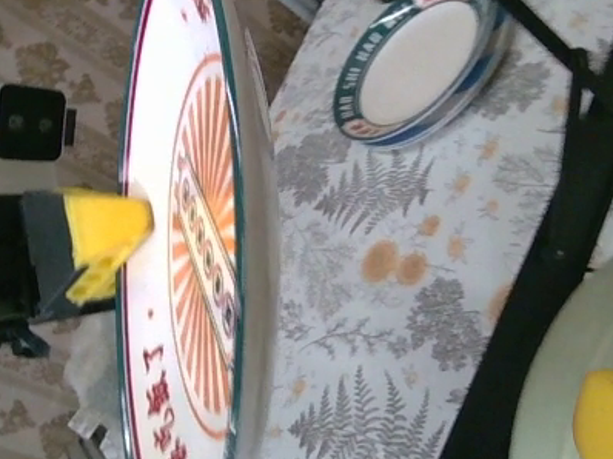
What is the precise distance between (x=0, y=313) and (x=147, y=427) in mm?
102

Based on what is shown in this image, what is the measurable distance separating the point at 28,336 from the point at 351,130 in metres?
0.380

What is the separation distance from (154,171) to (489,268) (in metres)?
0.273

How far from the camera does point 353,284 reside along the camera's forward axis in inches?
21.62

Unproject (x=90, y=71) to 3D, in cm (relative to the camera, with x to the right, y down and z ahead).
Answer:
(-29.8, -21.7, 79.4)

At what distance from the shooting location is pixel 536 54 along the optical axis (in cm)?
50.2

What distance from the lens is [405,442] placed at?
17.04 inches

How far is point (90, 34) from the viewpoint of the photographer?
0.787 meters

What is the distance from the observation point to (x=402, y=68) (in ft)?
2.005

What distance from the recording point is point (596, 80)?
333 mm

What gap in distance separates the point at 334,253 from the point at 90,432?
30.4 centimetres

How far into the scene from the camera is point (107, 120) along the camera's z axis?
2.670 feet

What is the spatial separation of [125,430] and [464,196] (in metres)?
0.334

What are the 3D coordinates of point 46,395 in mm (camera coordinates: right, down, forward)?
(-350, 223, 810)

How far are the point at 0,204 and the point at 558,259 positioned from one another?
29.5cm

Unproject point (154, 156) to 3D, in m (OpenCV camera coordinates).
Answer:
(-0.067, -0.032, 0.261)

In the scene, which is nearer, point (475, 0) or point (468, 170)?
point (468, 170)

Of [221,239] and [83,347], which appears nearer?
[221,239]

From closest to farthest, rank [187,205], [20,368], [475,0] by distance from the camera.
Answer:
[187,205]
[475,0]
[20,368]

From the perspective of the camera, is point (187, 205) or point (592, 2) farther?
point (592, 2)

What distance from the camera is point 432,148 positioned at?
1.802 ft

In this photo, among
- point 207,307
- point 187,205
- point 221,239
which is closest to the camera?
point 221,239

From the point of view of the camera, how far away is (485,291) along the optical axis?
438 mm
